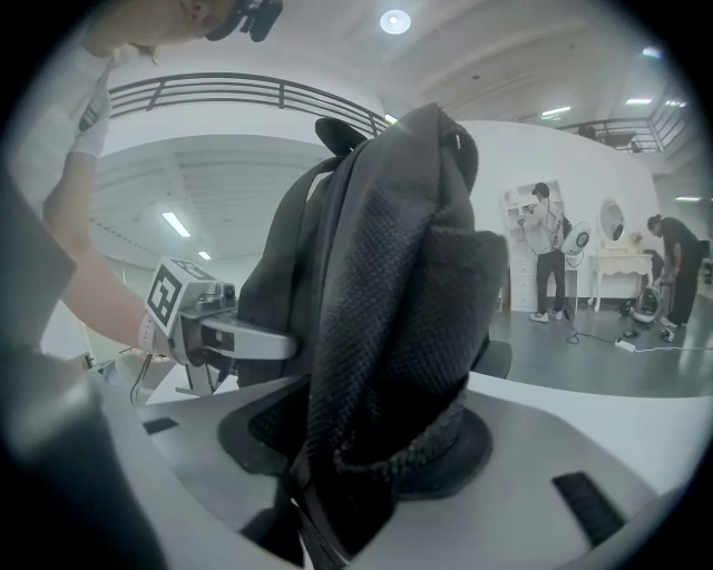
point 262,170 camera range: 186.1 cm.
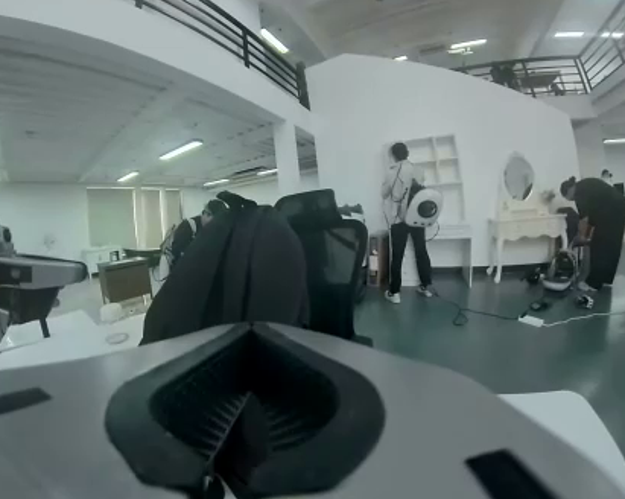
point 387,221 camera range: 330.0 cm.
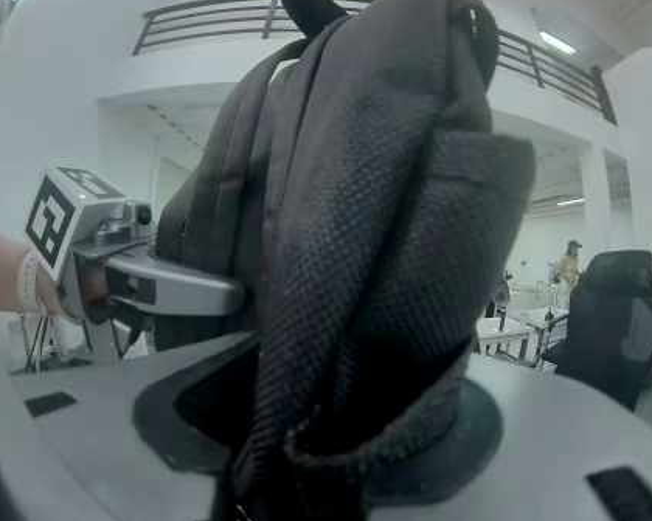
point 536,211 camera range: 434.0 cm.
